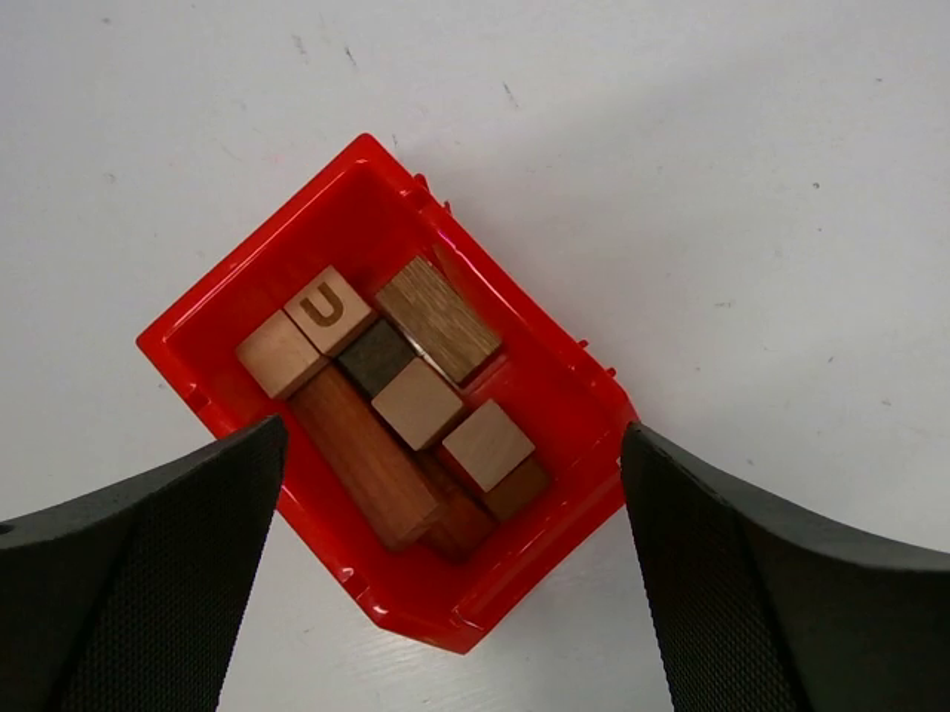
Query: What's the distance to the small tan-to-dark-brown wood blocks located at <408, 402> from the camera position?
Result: 26 cm
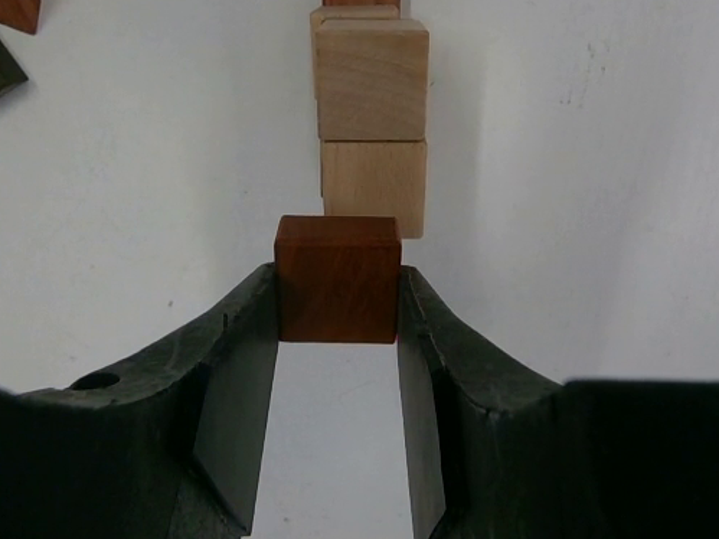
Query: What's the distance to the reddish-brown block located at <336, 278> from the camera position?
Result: 14 cm
